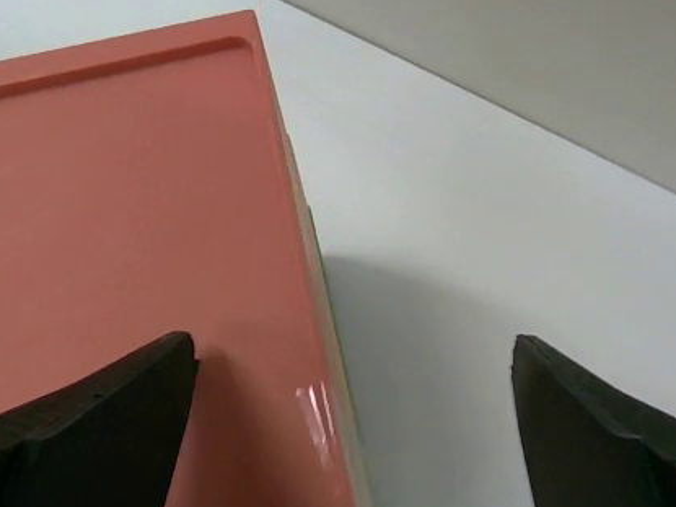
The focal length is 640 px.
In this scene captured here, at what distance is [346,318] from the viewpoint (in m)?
0.377

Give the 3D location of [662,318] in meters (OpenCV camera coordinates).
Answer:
(0.191, 0.038, 0.364)

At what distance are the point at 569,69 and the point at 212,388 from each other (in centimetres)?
28.7

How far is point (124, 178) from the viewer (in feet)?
0.541

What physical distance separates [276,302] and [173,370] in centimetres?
2.9

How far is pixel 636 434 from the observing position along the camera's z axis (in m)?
0.083

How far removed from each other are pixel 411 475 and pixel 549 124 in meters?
0.230

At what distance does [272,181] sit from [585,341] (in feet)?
0.873

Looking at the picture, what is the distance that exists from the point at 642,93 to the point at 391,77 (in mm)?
160

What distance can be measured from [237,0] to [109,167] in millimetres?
324

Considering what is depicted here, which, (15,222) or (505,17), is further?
(505,17)

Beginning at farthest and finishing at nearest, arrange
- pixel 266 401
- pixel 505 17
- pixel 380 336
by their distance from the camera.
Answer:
pixel 380 336, pixel 505 17, pixel 266 401

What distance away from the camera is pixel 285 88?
1.401 ft

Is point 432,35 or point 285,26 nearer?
point 432,35

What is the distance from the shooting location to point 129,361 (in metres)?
0.123

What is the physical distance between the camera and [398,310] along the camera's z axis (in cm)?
37.7

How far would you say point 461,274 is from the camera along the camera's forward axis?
14.97 inches

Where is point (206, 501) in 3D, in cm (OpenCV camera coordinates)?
(-2.8, 5.4, 13.9)

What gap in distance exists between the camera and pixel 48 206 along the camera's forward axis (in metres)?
0.164

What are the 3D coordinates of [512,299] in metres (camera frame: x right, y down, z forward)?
(0.103, 0.027, 0.373)

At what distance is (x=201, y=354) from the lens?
0.489 ft

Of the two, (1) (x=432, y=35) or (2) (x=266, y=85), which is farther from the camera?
(1) (x=432, y=35)

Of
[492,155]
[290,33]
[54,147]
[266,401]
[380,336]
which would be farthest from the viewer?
[290,33]
